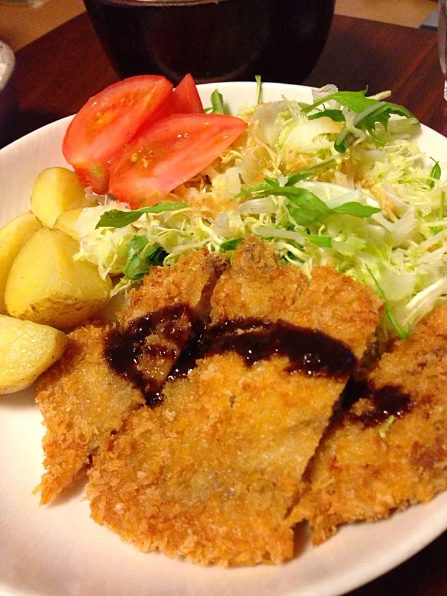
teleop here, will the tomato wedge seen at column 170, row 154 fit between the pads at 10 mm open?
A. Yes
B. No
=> B
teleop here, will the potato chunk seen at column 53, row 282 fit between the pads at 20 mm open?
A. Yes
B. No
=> B
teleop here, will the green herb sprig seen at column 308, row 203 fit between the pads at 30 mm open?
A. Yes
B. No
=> A
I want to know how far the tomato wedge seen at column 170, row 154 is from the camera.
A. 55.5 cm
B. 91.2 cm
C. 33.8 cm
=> C
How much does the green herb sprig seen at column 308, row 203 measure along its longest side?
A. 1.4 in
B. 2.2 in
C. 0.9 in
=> B
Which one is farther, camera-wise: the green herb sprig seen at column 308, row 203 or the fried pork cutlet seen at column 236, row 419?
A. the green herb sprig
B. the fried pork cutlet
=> A
